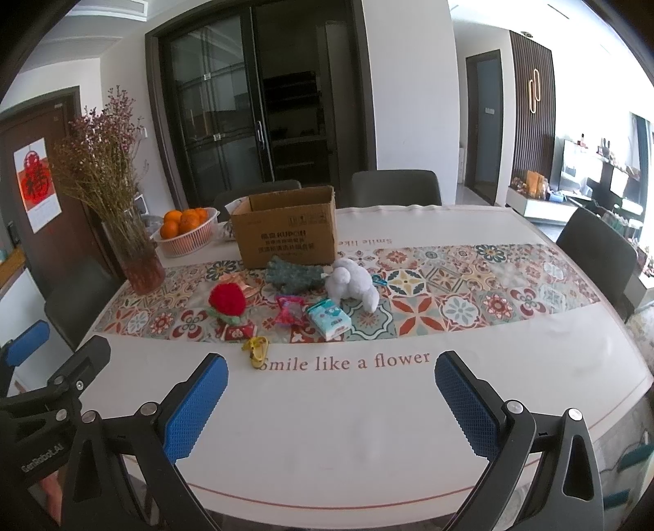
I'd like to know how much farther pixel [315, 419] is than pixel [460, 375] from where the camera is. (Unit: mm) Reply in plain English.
Looks like 222 millimetres.
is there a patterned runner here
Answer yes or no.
yes
